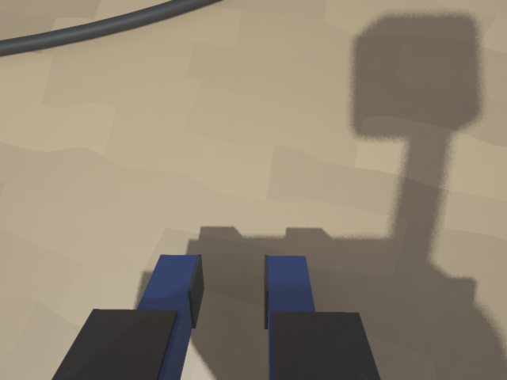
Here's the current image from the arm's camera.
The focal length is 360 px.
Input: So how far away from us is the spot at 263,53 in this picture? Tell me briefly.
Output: 0.167 m.
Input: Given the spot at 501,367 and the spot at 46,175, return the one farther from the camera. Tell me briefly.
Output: It would be the spot at 46,175.
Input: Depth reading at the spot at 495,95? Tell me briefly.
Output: Its depth is about 0.157 m.
